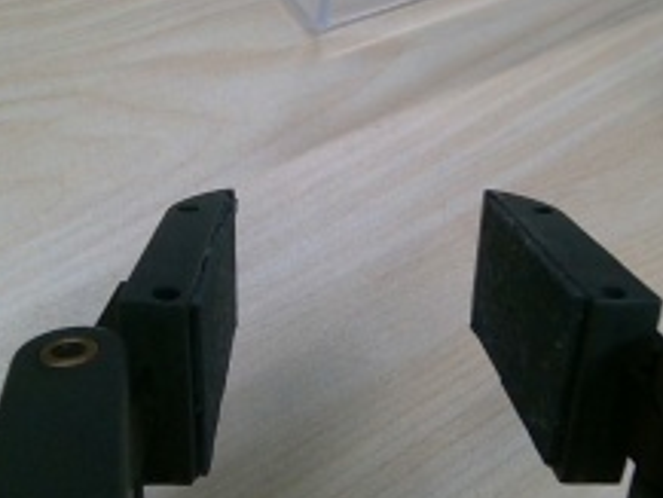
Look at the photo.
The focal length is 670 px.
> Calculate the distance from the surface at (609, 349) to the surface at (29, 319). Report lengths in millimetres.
103 millimetres
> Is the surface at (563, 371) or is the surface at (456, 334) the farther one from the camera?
the surface at (456, 334)
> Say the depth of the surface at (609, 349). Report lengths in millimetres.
77 millimetres
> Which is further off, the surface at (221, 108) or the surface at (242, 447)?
the surface at (221, 108)
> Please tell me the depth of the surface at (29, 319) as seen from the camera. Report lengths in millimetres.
127 millimetres
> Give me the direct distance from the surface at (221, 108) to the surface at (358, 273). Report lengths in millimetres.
54 millimetres
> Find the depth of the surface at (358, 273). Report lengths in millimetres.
144 millimetres
